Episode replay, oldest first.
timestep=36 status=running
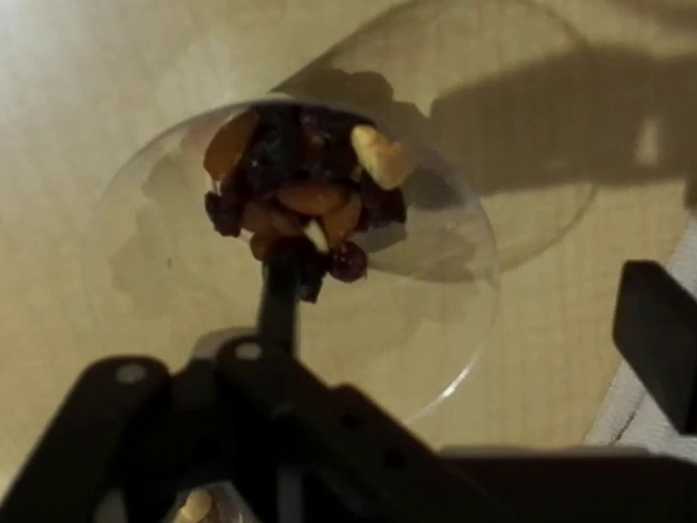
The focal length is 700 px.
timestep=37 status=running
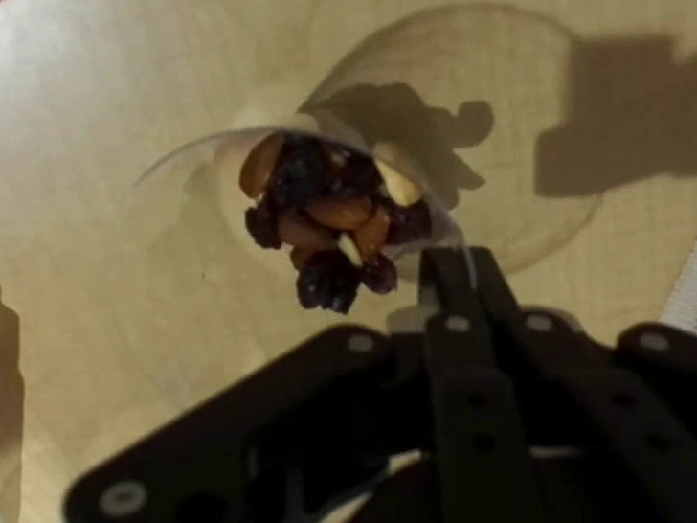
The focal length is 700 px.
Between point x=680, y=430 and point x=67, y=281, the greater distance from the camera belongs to point x=67, y=281.
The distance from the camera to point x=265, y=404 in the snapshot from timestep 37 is 10.4 cm.
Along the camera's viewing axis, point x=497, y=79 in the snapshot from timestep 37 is 20.7 cm out.
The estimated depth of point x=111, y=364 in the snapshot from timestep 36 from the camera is 11.2 cm.
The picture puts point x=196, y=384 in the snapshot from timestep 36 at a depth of 11.8 cm.
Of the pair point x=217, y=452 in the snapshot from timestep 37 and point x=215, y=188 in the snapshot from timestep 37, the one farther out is point x=215, y=188 in the snapshot from timestep 37.
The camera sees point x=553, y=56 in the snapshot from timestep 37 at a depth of 20.4 cm.
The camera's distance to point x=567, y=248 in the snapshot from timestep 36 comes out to 22.6 cm.
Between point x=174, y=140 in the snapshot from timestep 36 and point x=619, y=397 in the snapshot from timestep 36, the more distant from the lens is point x=619, y=397 in the snapshot from timestep 36.
